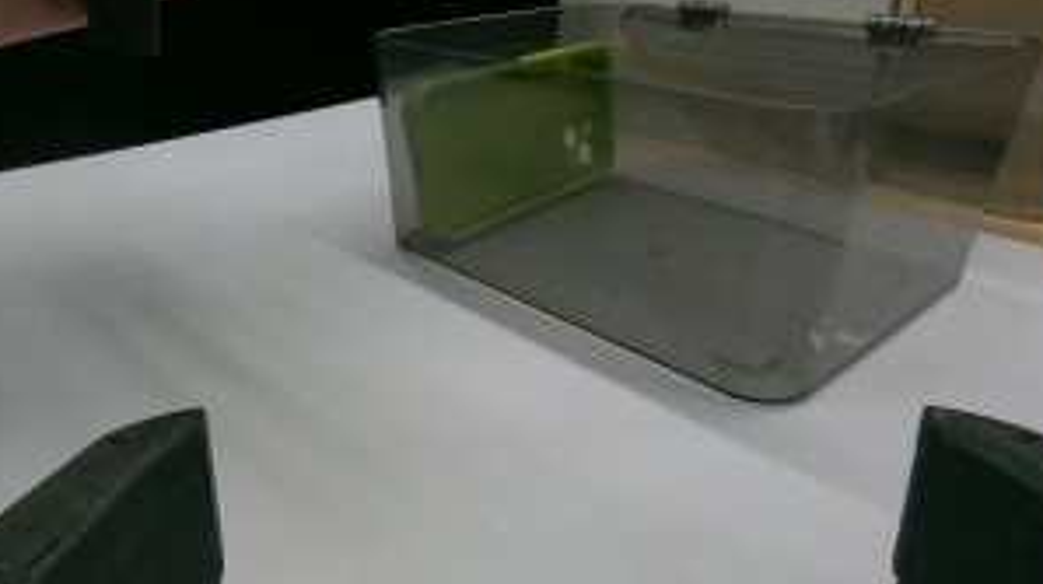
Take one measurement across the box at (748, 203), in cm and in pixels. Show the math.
Real size ~ 24.8 cm
Endpoints: (390, 177), (977, 220)
Size in pixels = sqrt((977 - 390)**2 + (220 - 177)**2) = 589 px
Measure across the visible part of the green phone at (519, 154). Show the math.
Real size ~ 5.3 cm
Endpoints: (498, 65), (532, 208)
Size in pixels = sqrt((532 - 498)**2 + (208 - 65)**2) = 147 px
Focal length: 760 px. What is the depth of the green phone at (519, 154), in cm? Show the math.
Depth = focal length * real size / size in pixels = 760 * 5.3 / 147 = 27.4 cm
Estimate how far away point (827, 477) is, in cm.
22.6
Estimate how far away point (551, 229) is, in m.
0.293
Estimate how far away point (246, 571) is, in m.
0.200
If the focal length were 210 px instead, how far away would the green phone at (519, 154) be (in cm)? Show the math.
Depth = focal length * real size / size in pixels = 210 * 5.3 / 147 = 7.6 cm
